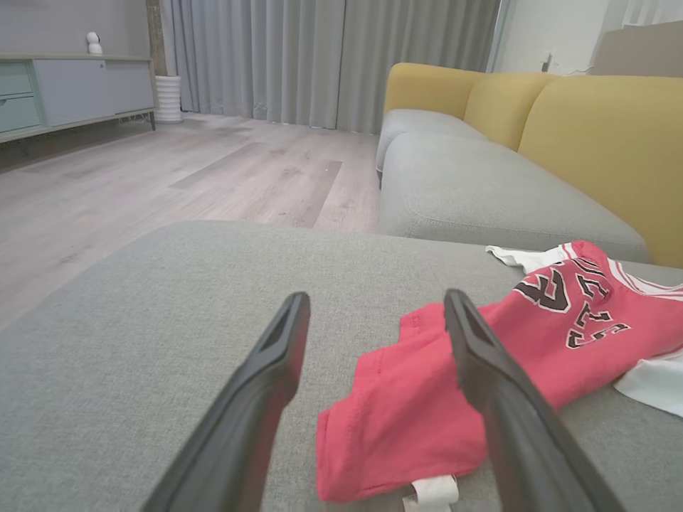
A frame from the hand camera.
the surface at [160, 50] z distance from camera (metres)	3.04
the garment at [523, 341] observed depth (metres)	0.26
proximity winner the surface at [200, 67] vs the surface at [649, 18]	surface at [649, 18]
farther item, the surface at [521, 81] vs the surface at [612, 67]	surface at [521, 81]
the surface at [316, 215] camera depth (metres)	1.57
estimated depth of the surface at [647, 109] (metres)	0.80
